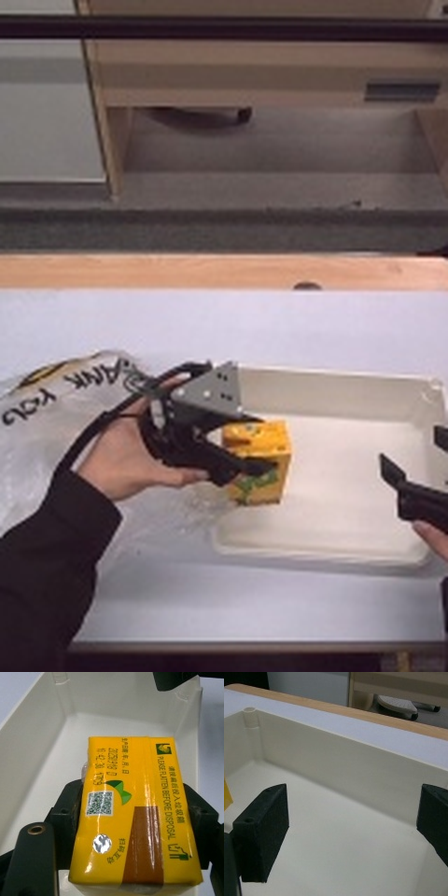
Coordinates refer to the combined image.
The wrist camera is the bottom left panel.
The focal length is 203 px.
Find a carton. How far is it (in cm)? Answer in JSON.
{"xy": [130, 822], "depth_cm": 7.9}
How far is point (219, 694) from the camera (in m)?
0.342
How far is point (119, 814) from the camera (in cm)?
8.1
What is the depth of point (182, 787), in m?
0.087
